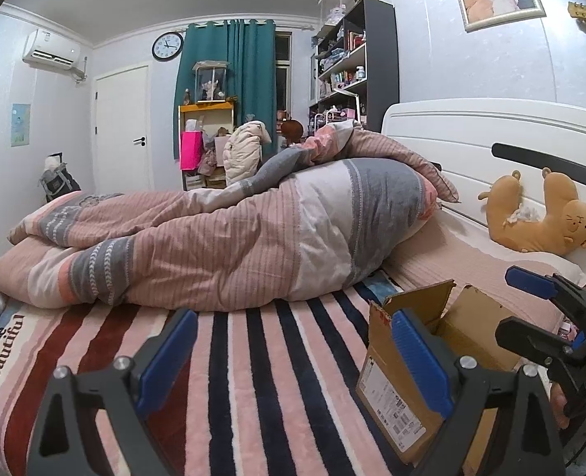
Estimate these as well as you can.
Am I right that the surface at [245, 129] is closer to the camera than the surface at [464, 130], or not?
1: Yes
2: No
2
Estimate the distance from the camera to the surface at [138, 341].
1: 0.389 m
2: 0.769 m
1
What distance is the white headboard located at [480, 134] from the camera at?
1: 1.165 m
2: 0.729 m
2
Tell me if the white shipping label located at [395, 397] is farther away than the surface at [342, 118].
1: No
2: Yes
1
